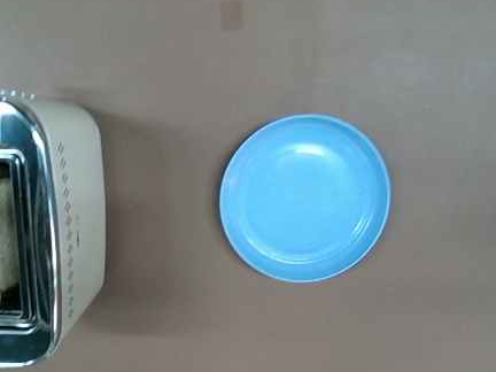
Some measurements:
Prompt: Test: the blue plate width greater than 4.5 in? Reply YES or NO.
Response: YES.

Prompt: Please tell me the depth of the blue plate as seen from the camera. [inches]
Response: 21.0 in.

